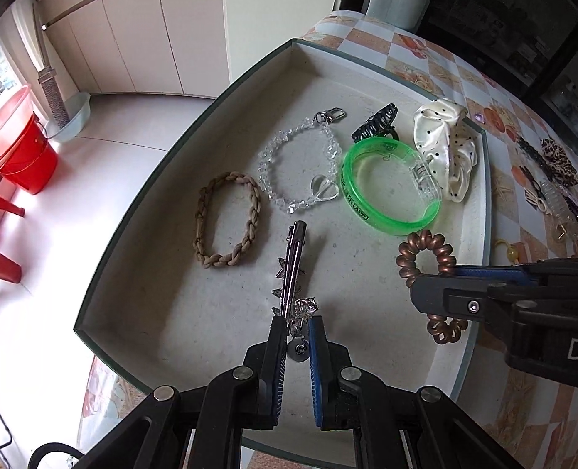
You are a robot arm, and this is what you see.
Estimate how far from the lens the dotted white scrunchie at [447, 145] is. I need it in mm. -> Around 148 mm.
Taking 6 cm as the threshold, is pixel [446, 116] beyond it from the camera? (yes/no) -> yes
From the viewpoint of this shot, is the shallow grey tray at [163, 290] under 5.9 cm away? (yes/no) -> no
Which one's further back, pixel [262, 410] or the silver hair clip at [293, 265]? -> The silver hair clip at [293, 265].
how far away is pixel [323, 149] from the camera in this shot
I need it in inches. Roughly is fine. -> Around 7 in.
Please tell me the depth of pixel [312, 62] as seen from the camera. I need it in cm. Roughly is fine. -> 21 cm, roughly.
